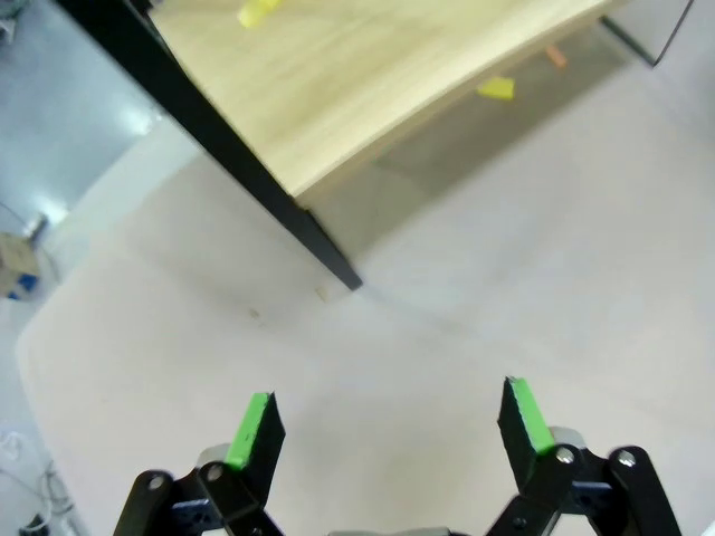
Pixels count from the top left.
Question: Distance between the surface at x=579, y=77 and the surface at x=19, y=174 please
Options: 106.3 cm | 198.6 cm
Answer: 198.6 cm

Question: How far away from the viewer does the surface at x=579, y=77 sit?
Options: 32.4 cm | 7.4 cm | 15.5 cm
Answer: 32.4 cm

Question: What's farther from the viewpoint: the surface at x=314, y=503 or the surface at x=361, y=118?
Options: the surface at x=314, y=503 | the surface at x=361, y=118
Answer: the surface at x=314, y=503

